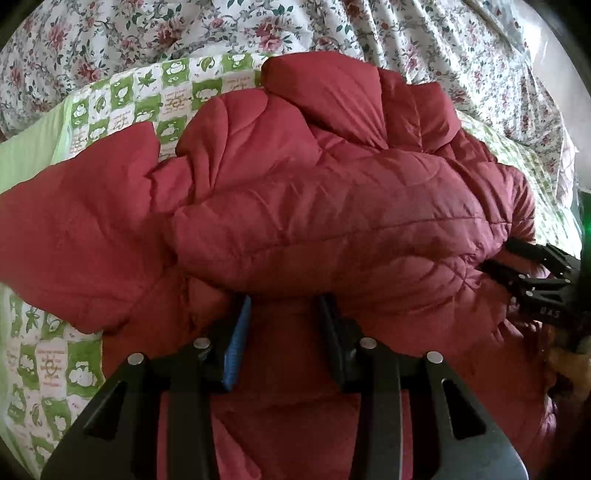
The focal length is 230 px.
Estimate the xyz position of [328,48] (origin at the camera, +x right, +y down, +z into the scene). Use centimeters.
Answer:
(5.9, -26.4, 22.5)

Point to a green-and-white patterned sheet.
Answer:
[48, 369]

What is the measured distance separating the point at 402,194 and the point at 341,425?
0.400ft

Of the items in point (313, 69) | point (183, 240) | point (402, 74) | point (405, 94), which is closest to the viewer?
point (183, 240)

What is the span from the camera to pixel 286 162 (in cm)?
14.8

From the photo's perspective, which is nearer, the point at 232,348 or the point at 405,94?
the point at 232,348

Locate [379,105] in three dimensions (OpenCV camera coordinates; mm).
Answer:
(96, -139, 190)

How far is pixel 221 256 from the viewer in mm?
104

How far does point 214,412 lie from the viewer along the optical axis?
0.080 metres

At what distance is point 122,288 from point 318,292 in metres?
0.106

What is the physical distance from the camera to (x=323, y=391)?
0.085m

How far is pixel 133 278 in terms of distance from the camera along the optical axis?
103 mm

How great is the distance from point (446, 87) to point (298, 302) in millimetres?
455

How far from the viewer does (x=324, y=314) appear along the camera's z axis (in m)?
0.097

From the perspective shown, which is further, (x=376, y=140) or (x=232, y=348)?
(x=376, y=140)

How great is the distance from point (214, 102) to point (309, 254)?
0.150 meters

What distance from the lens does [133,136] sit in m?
0.130

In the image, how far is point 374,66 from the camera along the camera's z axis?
193 millimetres

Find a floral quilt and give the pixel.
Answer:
(184, 33)

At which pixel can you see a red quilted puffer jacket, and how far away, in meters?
[332,206], 0.109 meters
